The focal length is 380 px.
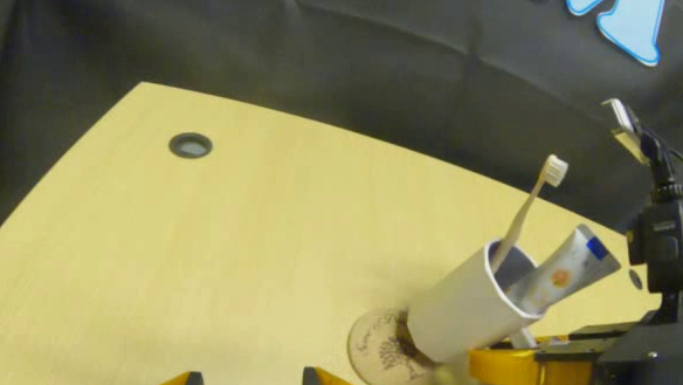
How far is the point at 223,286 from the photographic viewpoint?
0.31m

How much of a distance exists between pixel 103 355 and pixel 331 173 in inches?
14.66

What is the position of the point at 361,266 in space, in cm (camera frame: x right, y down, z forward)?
(2.4, 8.8, 38.8)

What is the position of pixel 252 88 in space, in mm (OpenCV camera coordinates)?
(-165, -232, 679)

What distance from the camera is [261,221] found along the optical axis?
15.29 inches

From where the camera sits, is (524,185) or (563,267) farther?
(524,185)

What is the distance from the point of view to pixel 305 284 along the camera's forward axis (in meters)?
0.34

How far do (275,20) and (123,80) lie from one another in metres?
0.37

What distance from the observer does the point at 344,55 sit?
0.63 m

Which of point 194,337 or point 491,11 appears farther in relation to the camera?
point 491,11

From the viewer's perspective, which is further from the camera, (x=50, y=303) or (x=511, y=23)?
(x=511, y=23)

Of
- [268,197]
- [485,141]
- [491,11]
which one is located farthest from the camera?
[485,141]

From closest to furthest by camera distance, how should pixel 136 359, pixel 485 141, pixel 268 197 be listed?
pixel 136 359 → pixel 268 197 → pixel 485 141

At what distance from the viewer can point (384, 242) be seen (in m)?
0.43

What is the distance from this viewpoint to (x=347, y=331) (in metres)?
0.32

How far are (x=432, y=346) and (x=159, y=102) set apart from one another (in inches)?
20.91

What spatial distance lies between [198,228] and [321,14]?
0.48m

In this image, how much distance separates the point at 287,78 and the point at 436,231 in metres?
0.42

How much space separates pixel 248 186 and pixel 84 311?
0.25 m

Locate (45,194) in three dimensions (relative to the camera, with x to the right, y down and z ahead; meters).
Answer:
(-0.317, -0.003, 0.307)

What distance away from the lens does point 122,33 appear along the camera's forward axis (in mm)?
604

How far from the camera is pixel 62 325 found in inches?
8.52

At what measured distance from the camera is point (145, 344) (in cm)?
23.8
